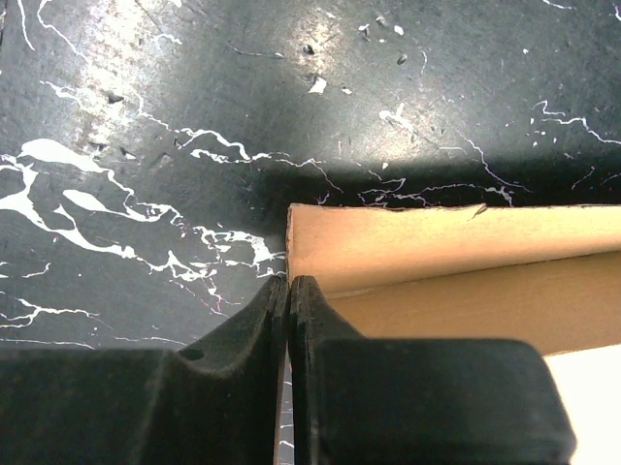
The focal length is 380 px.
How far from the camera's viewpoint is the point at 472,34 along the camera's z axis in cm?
14.0

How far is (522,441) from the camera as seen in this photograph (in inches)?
1.20

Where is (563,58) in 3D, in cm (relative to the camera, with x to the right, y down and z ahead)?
(10.0, -7.1, 15.0)

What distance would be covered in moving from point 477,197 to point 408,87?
0.064 m

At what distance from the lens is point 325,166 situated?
0.157 metres

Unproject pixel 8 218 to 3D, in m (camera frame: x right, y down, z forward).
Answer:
(-0.118, -0.007, 0.147)

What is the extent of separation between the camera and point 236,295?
183mm

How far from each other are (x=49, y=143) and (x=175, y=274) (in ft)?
0.231

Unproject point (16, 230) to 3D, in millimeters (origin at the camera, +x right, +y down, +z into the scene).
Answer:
(-116, -2, 149)

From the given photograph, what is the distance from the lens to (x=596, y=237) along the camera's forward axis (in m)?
0.181

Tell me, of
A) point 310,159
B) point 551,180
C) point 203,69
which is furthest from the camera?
point 551,180

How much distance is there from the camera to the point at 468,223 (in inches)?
6.60

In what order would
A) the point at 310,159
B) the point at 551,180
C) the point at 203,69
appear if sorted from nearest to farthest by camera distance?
1. the point at 203,69
2. the point at 310,159
3. the point at 551,180

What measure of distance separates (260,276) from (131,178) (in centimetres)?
7.0

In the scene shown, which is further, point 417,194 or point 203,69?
point 417,194

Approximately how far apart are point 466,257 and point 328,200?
7.1 centimetres

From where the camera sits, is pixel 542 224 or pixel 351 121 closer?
pixel 351 121

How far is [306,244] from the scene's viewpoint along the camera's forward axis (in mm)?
162

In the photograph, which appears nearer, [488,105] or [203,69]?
[203,69]

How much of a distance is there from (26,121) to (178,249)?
0.070 m

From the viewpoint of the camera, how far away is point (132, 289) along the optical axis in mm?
172

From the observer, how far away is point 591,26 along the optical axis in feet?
0.476

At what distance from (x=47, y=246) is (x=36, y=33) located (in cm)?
8.0
